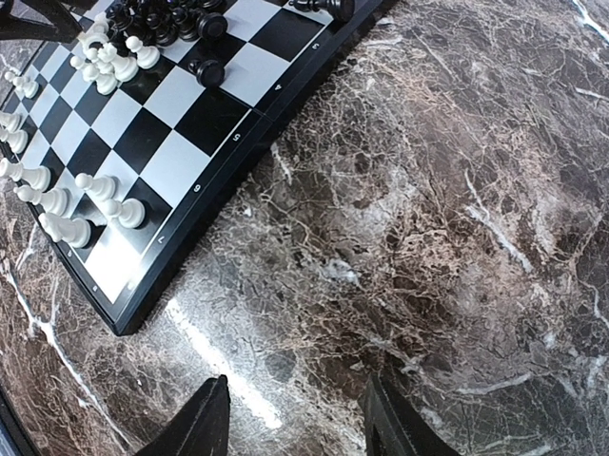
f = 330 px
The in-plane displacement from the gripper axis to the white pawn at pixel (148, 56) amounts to 91 millimetres to the left and 111 millimetres up.
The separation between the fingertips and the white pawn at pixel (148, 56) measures 197 millimetres.
